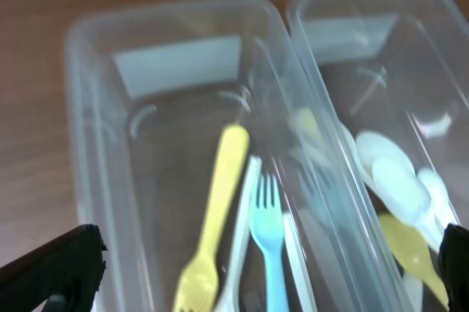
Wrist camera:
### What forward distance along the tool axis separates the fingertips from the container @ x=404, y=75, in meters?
~0.250 m

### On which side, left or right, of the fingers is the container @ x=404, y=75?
Right

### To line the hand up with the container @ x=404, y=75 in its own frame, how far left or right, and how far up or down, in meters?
Right 0.126 m, down 0.039 m

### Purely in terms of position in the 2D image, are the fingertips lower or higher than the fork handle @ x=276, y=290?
Higher

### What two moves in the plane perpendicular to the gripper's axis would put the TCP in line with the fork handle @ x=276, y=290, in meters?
Right 0.003 m, down 0.145 m

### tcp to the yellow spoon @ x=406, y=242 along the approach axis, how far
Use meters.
~0.125 m

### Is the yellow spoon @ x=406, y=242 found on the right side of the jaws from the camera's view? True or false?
True

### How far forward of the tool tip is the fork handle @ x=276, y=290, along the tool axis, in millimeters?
~97 mm

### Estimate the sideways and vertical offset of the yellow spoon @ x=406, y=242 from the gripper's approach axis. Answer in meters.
Right 0.101 m, down 0.128 m

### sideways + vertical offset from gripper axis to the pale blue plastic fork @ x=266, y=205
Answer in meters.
Left 0.005 m, down 0.109 m

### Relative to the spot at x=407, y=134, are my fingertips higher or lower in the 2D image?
Lower

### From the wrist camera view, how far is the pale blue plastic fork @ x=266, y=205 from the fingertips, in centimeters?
~18.2 cm

